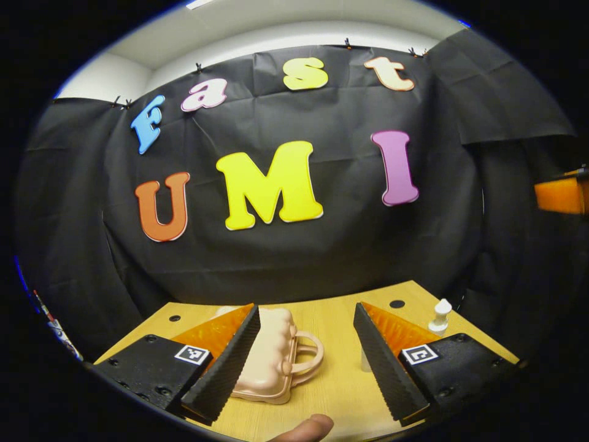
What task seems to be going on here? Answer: The gripper seems to be positioned to handle the pale pink case on the table, though the exact task isn't clear.
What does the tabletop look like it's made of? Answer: It looks like light-colored wood.
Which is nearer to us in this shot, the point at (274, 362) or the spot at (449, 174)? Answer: The point at (274, 362)
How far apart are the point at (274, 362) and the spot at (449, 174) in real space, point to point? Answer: 83.3 cm
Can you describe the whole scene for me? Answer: A two-fingered gripper reaches over a light wooden table, with a pale pink case-like object with a handle between its fingers and a small white item off to the right. Behind the table hangs a dark curtain decorated with large colorful letters. Part of a person's finger or thumb shows at the bottom edge.
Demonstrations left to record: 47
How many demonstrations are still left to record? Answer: There are 47 demonstrations left to record.
